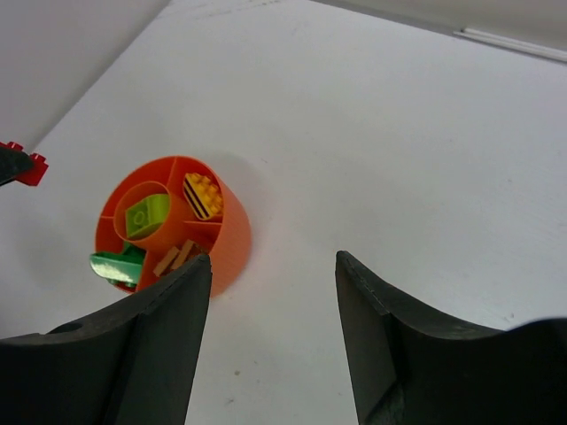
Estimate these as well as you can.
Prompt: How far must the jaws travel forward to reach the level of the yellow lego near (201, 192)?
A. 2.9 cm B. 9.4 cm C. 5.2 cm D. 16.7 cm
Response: D

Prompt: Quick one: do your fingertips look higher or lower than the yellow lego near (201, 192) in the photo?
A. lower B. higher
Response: A

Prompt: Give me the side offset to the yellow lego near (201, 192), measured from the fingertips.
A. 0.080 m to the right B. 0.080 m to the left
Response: B

